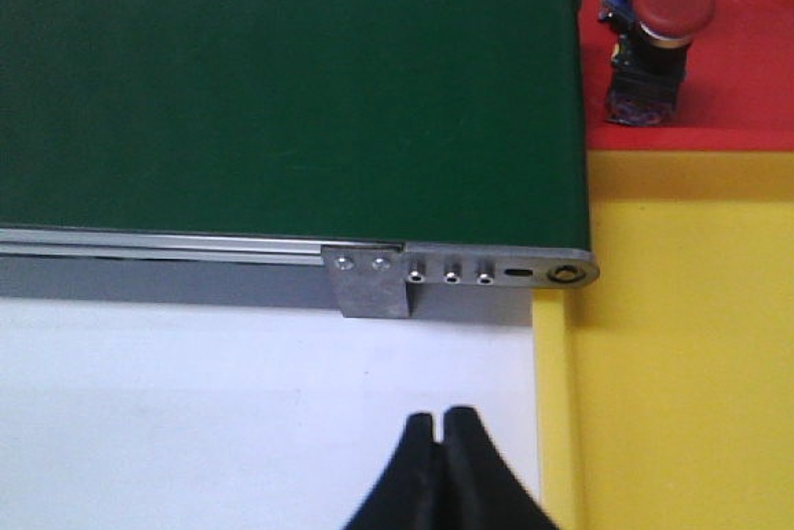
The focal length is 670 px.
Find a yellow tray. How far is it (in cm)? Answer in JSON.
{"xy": [710, 376], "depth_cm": 32.1}
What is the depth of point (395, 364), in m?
0.334
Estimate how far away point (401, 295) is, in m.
0.317
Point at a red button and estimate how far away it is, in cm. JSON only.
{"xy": [674, 4], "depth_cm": 32.2}
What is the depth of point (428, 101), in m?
0.313
